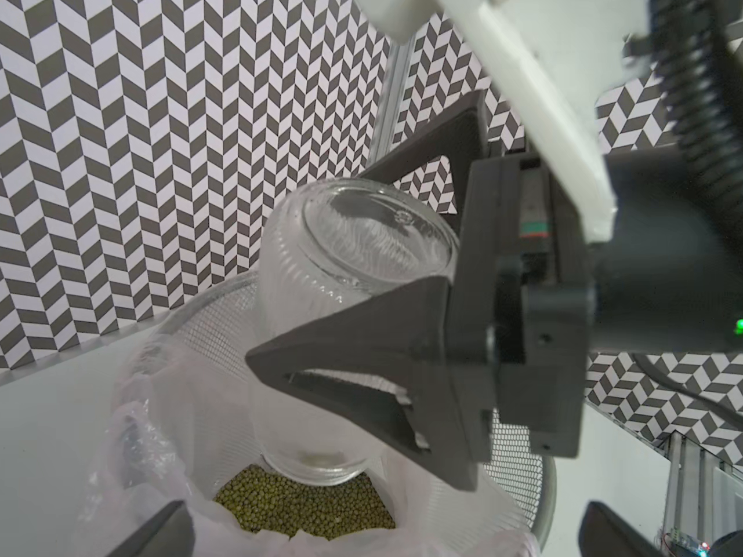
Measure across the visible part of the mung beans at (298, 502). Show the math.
True size ≈ 15.3 cm
Edges: (216, 496), (387, 510)
Apparent size = √((387 − 216)² + (510 − 496)²) = 172 px
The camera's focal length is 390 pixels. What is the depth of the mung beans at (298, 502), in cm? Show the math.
Distance = focal length × true size ÷ apparent size = 390 × 15.3 ÷ 172 = 34.7 cm
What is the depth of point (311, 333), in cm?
11.4
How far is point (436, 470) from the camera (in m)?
0.124
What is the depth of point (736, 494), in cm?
57.7
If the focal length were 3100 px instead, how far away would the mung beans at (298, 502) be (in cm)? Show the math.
Distance = focal length × true size ÷ apparent size = 3100 × 15.3 ÷ 172 = 275.8 cm
